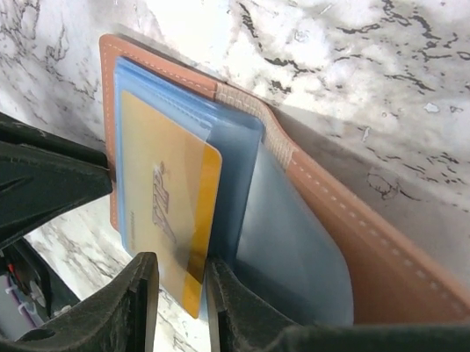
how much to nudge the hand left or right for the gold credit card
(Unit: centimeters) -> Left by 0.4 cm
What's the forward offset of the gold credit card from the fingertips along the tool axis (centimeters)? -> Approximately 2.2 cm
Camera-to-card holder at pixel <408, 291> range (centimeters)? -> Approximately 9.7 cm
